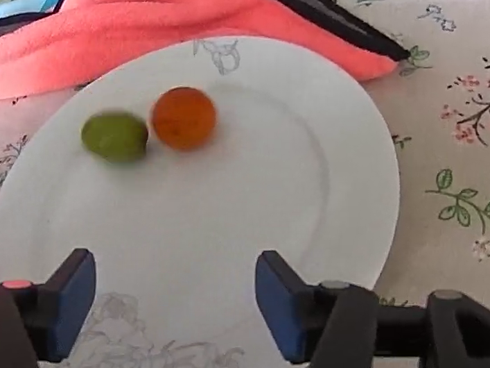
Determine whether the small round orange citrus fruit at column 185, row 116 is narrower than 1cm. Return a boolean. False
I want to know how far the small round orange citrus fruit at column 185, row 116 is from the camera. 24.6cm
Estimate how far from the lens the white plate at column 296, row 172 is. 22.6cm
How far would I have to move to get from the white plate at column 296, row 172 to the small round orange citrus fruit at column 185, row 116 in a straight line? 5.9cm
